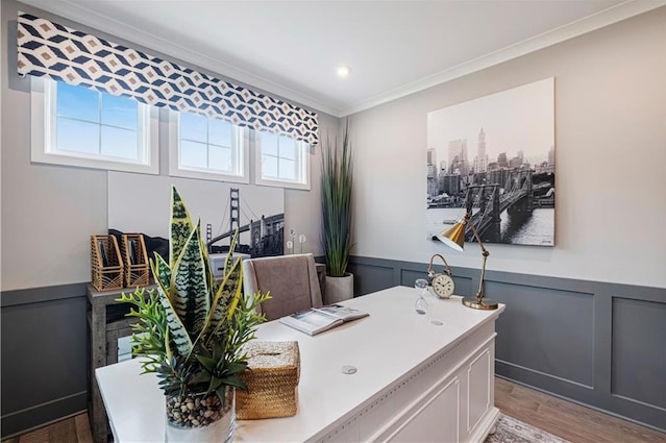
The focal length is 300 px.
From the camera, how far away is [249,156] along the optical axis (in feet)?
9.59

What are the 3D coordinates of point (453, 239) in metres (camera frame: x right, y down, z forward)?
(0.68, 0.10, 1.70)

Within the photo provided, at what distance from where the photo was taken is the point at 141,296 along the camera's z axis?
25.6 inches

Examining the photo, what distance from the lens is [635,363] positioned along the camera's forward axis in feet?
6.34

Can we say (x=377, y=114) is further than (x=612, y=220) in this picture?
Yes

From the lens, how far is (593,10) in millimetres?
1962

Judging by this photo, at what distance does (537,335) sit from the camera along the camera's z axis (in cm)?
232

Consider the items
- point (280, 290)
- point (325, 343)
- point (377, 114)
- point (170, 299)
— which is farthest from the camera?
point (377, 114)

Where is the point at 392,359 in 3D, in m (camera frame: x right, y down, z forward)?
(0.21, 0.49, 1.09)

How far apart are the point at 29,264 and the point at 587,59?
12.6 ft

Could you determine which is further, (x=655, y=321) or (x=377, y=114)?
(x=377, y=114)

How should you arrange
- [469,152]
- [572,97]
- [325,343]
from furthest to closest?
[469,152], [572,97], [325,343]

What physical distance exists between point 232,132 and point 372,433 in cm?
265

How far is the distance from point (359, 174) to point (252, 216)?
1362 millimetres

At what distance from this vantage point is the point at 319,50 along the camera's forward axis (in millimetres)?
2402

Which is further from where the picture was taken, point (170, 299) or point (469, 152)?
point (469, 152)

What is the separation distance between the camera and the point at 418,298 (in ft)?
6.09

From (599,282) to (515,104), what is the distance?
1.42m

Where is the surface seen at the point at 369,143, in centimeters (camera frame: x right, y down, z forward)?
(42, -89, 346)

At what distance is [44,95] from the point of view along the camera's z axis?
190 centimetres

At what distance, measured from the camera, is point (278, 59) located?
255 centimetres

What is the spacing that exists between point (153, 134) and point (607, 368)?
3597mm

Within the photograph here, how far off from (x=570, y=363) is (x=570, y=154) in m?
1.49
